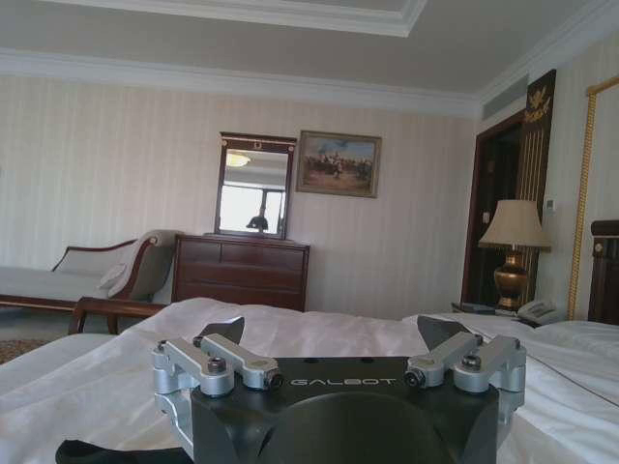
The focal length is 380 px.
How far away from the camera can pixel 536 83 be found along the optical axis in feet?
8.800

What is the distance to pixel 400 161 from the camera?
3.672 meters

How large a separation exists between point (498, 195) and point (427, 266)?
910 mm

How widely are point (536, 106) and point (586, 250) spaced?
1146mm

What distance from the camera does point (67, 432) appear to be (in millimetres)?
637

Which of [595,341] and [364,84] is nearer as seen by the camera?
[595,341]

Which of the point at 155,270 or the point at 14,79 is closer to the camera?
the point at 155,270

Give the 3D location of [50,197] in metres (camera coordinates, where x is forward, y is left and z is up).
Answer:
(3.567, 2.441, 0.368)

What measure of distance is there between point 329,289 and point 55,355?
2527mm

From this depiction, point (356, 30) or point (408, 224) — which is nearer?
point (356, 30)

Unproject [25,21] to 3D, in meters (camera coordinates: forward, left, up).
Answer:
(2.961, 2.214, 1.675)

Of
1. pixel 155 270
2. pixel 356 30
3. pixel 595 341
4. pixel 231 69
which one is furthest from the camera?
pixel 231 69

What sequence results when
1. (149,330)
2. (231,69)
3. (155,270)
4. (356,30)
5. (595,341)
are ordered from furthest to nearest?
(231,69) > (155,270) > (356,30) > (595,341) > (149,330)

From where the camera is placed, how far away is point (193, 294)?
10.474ft

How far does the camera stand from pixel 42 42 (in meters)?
3.280

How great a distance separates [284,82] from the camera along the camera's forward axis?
11.874 feet

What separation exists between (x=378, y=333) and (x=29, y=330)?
2848 millimetres

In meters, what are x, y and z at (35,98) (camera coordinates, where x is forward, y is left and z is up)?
(3.545, 2.571, 1.298)

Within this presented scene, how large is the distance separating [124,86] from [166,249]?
5.479ft

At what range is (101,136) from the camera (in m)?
3.576

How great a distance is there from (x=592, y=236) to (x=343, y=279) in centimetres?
206.0

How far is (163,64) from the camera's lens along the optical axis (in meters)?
3.520

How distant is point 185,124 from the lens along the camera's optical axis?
11.826 feet
